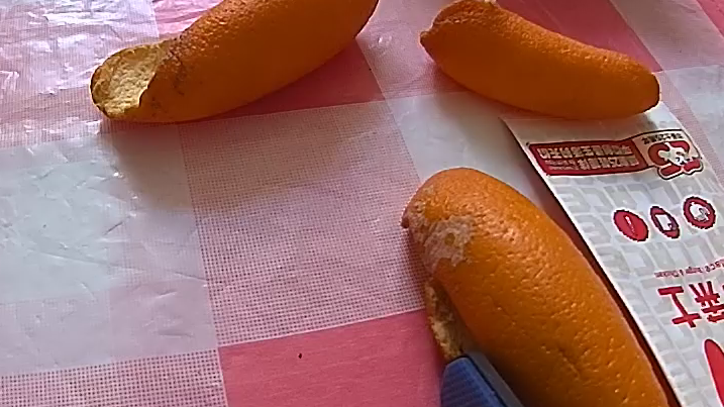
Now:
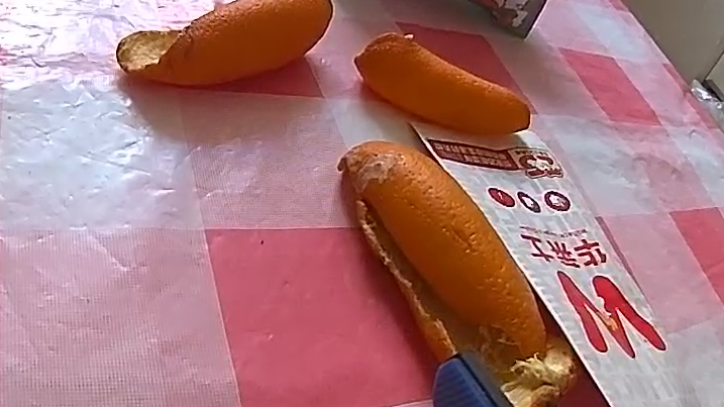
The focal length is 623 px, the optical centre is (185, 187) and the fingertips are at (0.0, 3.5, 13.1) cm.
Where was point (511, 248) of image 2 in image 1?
[646, 327]
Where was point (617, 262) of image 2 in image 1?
out of view
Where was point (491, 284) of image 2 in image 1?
out of view
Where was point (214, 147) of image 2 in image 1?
[231, 211]
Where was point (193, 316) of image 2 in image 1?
out of view
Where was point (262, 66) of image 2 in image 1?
[291, 73]
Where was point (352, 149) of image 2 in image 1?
[420, 193]
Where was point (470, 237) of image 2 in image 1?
[581, 357]
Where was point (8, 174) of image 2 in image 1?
out of view
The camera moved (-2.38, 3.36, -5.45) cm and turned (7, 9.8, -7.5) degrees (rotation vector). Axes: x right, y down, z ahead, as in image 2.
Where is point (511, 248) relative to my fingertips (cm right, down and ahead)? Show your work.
Match in image 1: (646, 327)
Lens distortion: too large to triangulate
Estimated depth ≈ 16.3 cm
Right of the camera ≈ 9.5 cm
Down from the camera ≈ 1.8 cm
Offset = (right, down, depth) − fingertips = (9.5, 1.8, 16.3) − (0.0, 3.5, 13.1) = (9.5, -1.7, 3.2) cm
If I closed now, would that point be between the fingertips? no
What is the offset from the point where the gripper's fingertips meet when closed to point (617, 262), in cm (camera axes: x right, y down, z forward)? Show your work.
Match in image 1: out of view, so can't triangulate
Estimated depth ≈ 17.6 cm
Right of the camera ≈ 14.9 cm
Down from the camera ≈ 2.6 cm
Offset = (right, down, depth) − fingertips = (14.9, 2.6, 17.6) − (0.0, 3.5, 13.1) = (14.9, -0.9, 4.5) cm
If I closed now, would that point be between the fingertips? no
